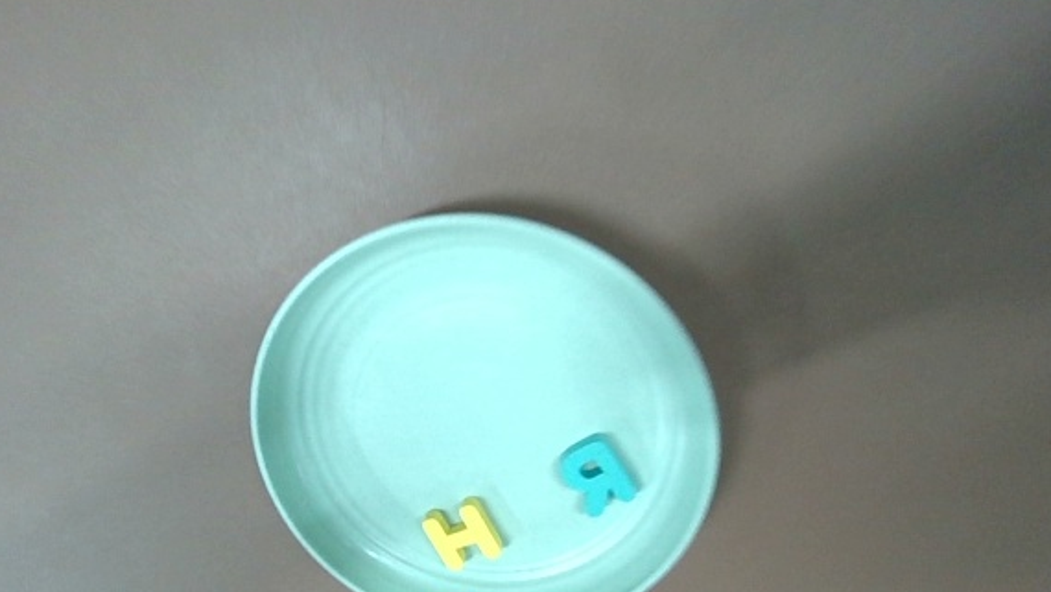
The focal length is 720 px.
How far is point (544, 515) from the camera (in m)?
0.336
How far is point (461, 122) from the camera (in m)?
0.279
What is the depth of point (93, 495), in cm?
38.0
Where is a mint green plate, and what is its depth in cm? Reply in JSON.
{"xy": [456, 347], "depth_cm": 31.2}
